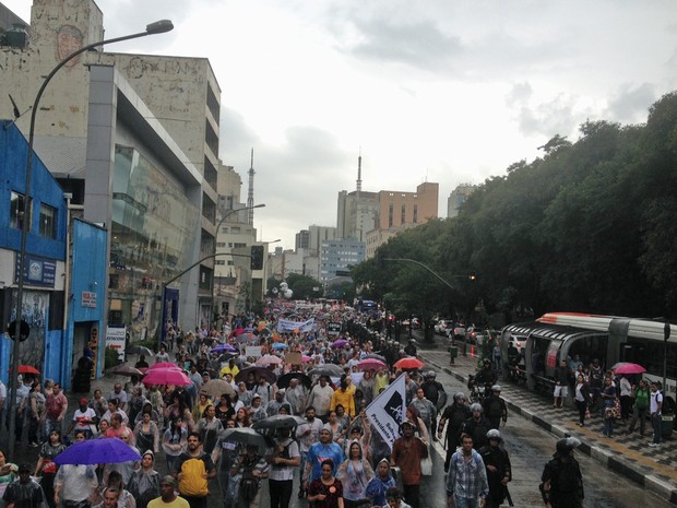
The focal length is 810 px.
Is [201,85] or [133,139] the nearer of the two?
[133,139]

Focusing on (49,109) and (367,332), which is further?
(367,332)

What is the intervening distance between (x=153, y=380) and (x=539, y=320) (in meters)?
23.6

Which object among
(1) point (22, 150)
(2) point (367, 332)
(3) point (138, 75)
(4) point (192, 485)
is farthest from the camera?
(3) point (138, 75)

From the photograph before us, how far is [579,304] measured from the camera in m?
47.4

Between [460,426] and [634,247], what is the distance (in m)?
28.3

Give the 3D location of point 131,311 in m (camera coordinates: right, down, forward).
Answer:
(-9.84, 2.75, 38.28)

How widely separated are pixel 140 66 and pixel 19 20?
52.9 feet

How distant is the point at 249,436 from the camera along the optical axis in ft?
32.0

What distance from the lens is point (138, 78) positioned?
5847cm

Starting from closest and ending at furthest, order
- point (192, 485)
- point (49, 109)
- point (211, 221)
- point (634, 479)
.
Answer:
point (192, 485) → point (634, 479) → point (49, 109) → point (211, 221)

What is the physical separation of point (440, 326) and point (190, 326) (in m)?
26.7

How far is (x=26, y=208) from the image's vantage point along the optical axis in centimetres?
1568

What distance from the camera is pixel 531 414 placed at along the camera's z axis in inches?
969

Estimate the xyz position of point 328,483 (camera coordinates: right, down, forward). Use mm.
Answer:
(-112, 2478, 8703)

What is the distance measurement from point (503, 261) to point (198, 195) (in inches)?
909

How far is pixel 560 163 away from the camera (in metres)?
48.7

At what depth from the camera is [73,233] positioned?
86.4ft

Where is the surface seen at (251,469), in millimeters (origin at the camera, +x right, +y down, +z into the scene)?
(-1039, 2575, 9641)

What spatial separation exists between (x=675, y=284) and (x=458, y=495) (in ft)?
80.6

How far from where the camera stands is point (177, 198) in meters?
49.1

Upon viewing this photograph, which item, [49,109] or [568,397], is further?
[49,109]

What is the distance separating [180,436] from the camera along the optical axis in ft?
37.2
